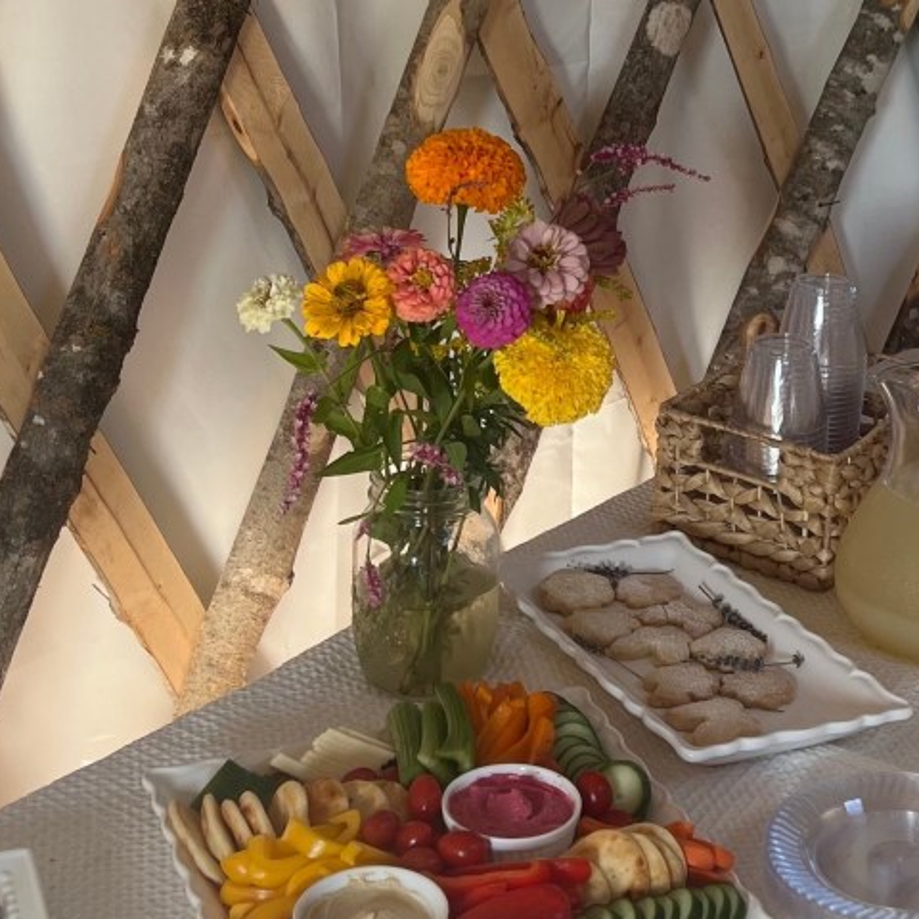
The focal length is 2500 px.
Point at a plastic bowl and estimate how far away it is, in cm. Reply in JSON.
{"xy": [515, 808], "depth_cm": 166.9}
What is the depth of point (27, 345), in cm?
234.5
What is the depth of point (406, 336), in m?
1.865
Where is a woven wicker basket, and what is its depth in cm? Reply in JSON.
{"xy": [755, 502], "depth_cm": 208.3}
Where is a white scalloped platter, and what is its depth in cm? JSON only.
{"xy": [690, 565], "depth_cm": 206.4}
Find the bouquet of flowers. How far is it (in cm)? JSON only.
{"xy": [448, 381], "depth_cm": 186.2}
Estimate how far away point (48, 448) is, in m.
2.352
